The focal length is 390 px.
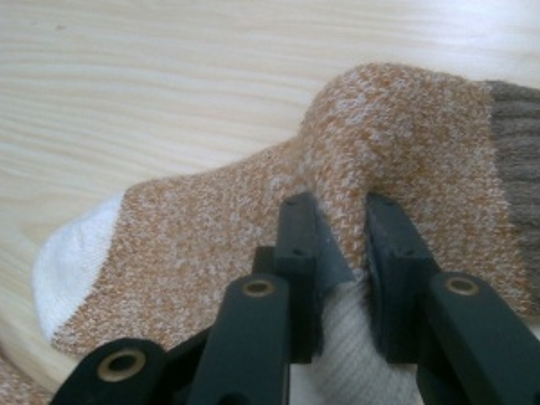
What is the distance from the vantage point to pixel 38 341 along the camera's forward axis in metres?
0.20

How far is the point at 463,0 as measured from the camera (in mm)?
205

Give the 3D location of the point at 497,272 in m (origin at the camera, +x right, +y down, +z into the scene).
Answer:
(0.064, 0.020, 0.104)

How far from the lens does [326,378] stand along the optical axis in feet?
0.29

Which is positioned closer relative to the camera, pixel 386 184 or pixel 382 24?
pixel 386 184

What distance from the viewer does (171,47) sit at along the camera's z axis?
0.26m

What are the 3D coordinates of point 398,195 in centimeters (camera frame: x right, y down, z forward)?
(3.8, -0.2, 11.1)

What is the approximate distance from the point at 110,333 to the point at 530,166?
155mm

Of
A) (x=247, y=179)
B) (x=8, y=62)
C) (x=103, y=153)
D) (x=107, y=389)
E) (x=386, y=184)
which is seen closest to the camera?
(x=107, y=389)

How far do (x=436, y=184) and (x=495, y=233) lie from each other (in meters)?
0.02

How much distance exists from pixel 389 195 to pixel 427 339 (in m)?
0.05

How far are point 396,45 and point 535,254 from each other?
0.14 meters

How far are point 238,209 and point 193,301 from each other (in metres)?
0.04

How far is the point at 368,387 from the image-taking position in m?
0.09

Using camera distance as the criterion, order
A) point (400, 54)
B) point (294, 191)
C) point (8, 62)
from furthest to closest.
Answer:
point (8, 62)
point (400, 54)
point (294, 191)

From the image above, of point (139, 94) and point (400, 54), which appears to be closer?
point (400, 54)

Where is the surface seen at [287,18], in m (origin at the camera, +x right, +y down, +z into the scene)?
(0.011, -0.113, 0.238)

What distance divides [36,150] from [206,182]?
0.15 meters

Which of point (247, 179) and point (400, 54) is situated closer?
point (247, 179)

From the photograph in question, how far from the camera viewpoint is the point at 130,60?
0.27 metres

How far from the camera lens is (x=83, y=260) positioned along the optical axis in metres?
0.17

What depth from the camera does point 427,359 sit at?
70 mm

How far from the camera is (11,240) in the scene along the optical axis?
0.752 feet
